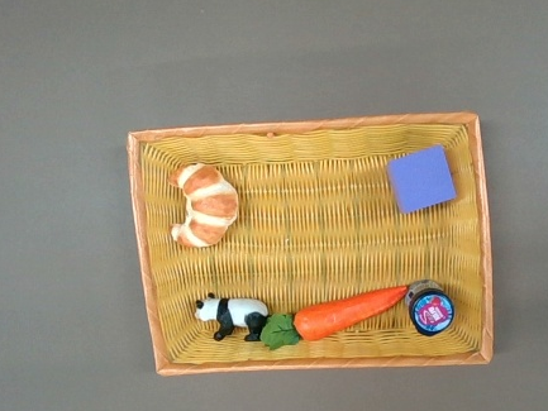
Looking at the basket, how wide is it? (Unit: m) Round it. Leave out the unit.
0.28
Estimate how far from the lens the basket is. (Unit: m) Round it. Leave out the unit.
0.61
